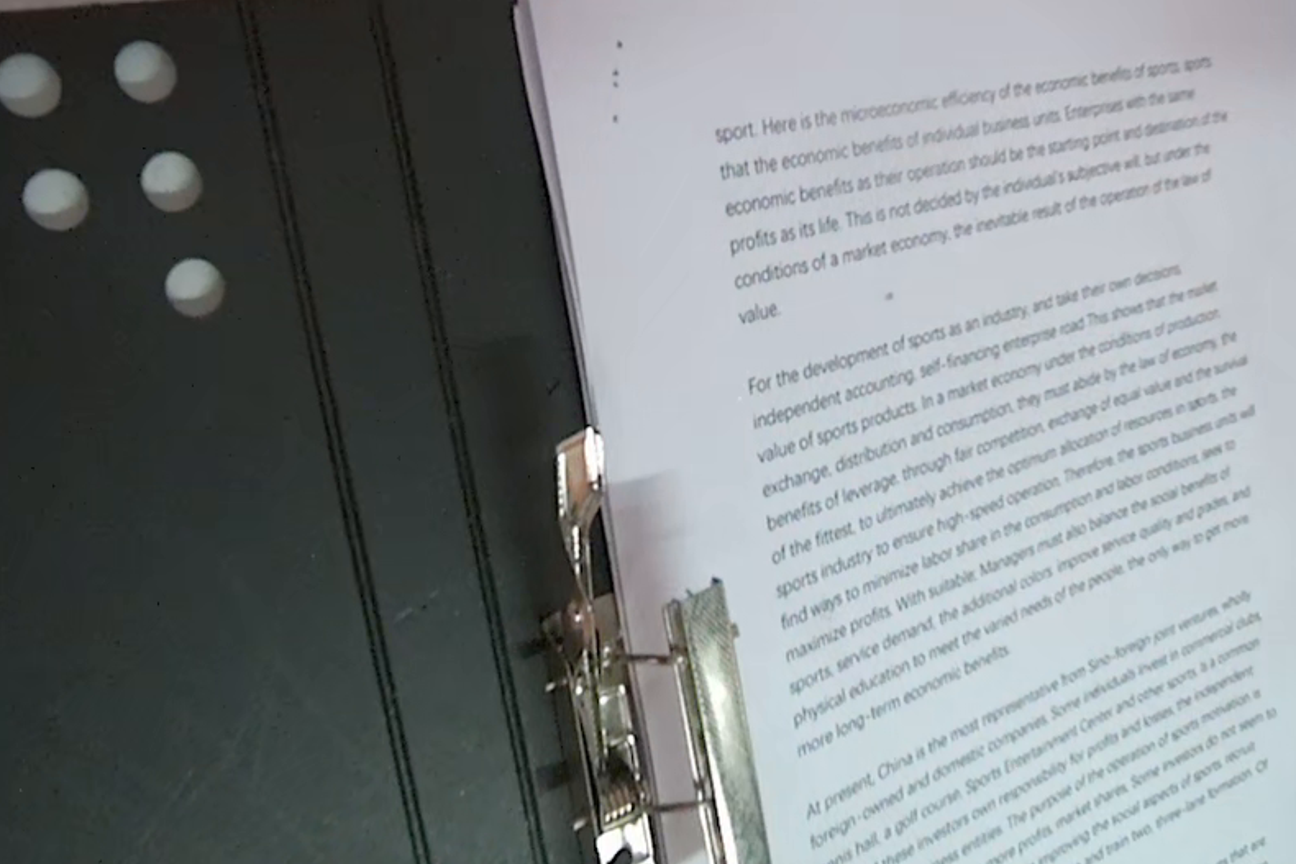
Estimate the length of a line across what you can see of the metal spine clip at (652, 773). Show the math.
Actual size ≈ 3.3 cm
Opposite edges: (577, 786), (754, 757)
Apparent size = sqrt((754 - 577)^2 + (786 - 757)^2) = 179 px
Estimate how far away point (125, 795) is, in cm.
16.4
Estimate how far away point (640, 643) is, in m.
0.204
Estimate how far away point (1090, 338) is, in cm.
25.7
